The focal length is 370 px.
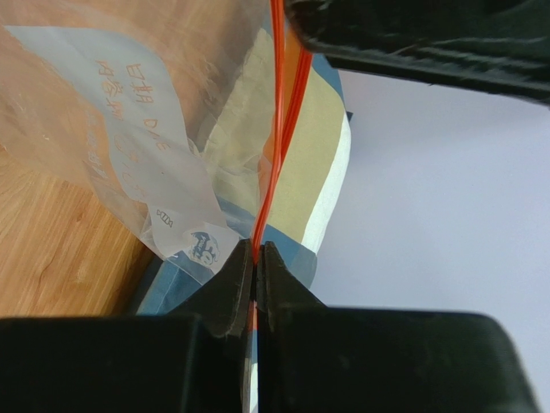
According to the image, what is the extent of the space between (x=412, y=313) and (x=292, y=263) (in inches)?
17.29

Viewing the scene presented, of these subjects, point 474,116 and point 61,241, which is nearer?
point 61,241

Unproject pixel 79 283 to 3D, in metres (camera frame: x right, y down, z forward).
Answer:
(-0.202, 0.080, 0.368)

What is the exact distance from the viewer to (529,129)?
0.625 metres

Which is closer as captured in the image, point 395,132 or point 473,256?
point 473,256

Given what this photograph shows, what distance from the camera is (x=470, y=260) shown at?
2.073ft

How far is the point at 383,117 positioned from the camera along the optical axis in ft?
2.369

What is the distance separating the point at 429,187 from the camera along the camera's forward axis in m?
0.671

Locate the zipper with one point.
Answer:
(283, 129)

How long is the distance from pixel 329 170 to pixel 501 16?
1.412ft

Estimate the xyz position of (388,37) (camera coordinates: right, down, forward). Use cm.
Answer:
(2.0, -3.1, 6.8)

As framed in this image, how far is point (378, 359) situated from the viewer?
0.105ft

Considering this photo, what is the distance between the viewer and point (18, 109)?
259 millimetres

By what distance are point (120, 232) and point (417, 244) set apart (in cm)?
50.0

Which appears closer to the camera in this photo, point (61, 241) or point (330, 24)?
point (330, 24)

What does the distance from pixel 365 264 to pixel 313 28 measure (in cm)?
65.3

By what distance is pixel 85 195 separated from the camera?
339 millimetres

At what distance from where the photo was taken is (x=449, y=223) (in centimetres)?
65.0
